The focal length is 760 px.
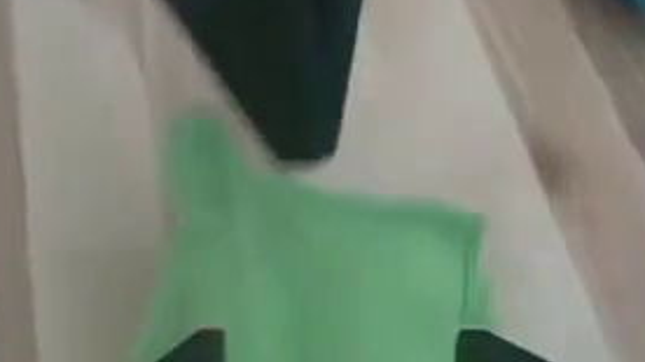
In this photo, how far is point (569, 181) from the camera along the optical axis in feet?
0.936

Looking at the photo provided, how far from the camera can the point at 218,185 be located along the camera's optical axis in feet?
0.843

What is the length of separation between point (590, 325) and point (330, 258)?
0.089m

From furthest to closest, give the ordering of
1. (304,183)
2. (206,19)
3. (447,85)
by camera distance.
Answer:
1. (447,85)
2. (304,183)
3. (206,19)

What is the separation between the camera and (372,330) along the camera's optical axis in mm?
240

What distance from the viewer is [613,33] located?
0.330m

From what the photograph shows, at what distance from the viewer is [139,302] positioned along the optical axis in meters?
0.230

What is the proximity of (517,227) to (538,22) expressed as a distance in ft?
0.330

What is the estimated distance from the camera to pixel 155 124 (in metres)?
0.265

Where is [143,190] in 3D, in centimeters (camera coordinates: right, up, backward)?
(-6.0, -0.3, -25.1)

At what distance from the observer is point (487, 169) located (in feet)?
0.924

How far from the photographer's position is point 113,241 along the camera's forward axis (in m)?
0.239

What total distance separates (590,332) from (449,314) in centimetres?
4.8

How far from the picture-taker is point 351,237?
256 mm

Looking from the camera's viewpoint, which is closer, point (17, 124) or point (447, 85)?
point (17, 124)

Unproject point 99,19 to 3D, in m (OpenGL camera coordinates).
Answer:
(-0.084, 0.061, -0.285)

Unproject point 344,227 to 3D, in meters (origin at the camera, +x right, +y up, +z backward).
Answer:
(0.007, -0.016, -0.257)

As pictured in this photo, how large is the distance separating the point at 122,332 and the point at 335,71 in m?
0.121

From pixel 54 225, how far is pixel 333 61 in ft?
0.440

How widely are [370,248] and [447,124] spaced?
6.3 centimetres

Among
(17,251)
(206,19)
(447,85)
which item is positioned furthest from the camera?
(447,85)

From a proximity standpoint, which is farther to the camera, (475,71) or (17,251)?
(475,71)

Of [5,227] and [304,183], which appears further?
[304,183]
